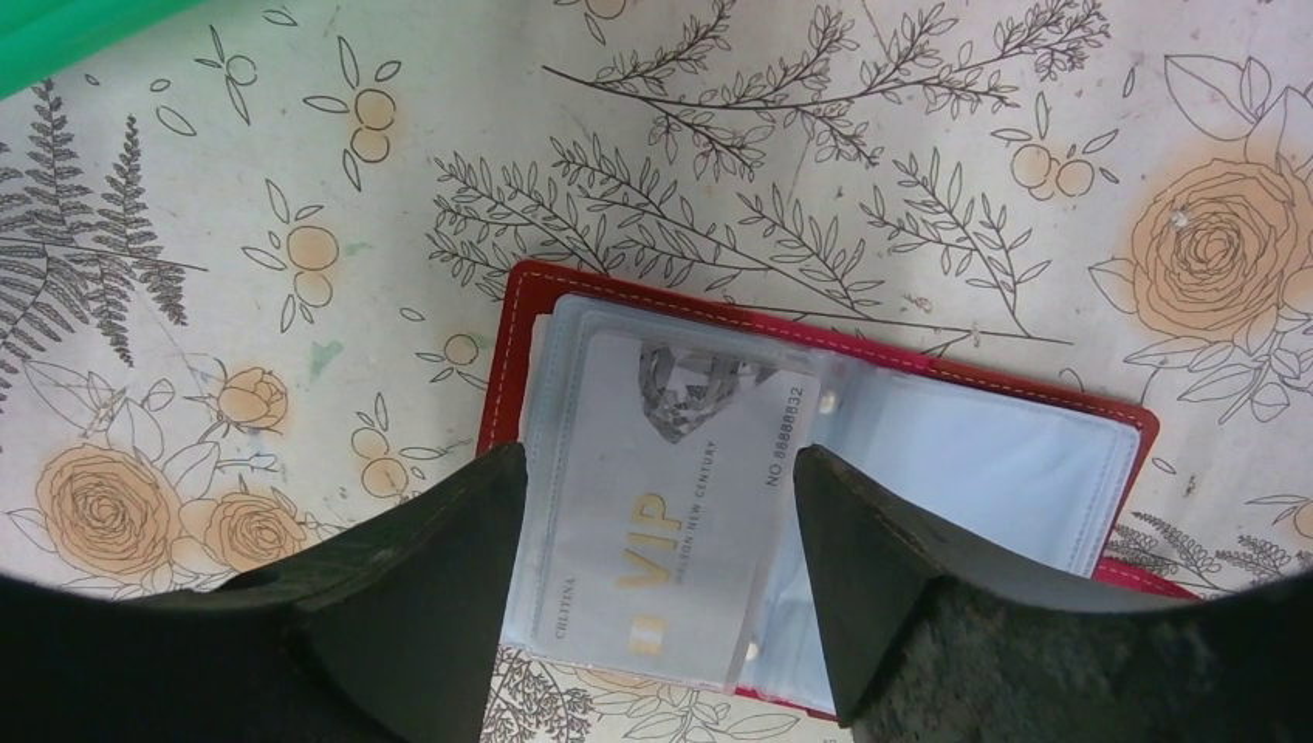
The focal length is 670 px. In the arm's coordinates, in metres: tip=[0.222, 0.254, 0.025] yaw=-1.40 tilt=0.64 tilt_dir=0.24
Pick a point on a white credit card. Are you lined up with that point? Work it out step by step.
White credit card: at (686, 418)
Where the gripper would land if it went straight down: (661, 448)
Error right in the picture ~ 0.006 m
Error up in the picture ~ 0.008 m
Picture right, in the arm's axes = (cos(yaw), sin(yaw)) = (cos(-1.40), sin(-1.40)) = (0.170, -0.985)
Picture up, in the arm's axes = (-sin(yaw), cos(yaw)) = (0.985, 0.170)
Move = error right * picture right + error up * picture up = 0.006 * (0.170, -0.985) + 0.008 * (0.985, 0.170) = (0.009, -0.005) m
Goal = tip + move = (0.222, 0.254) + (0.009, -0.005) = (0.231, 0.249) m
Length of the move = sqrt(0.009**2 + (-0.005)**2) = 0.010 m
Lined up (within 0.02 m)? 0.010 < 0.02, so yes
